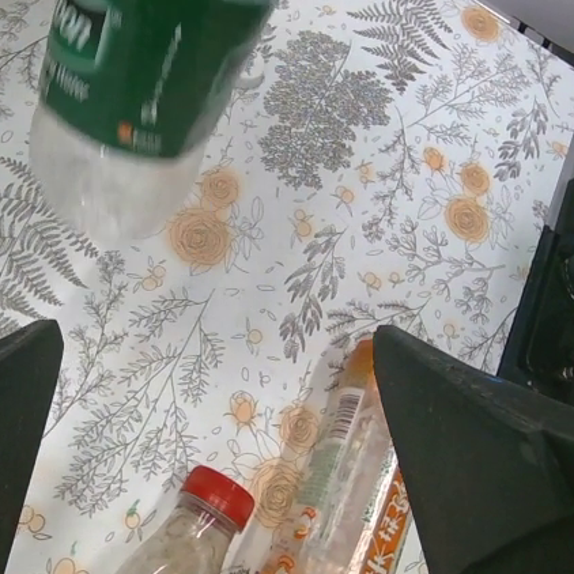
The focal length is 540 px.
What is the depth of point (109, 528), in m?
0.295
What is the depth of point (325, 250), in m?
0.384
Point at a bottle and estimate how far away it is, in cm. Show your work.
Pixel: (157, 22)
Edges: (53, 19), (226, 101)
Size in the image = √((226 − 53)² + (101 − 19)²) = 191 px
Physical size ≈ 5.8 cm
Distance = focal length × physical size / size in the image = 540 × 5.8 / 191 = 16.4 cm
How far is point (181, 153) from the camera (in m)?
0.182
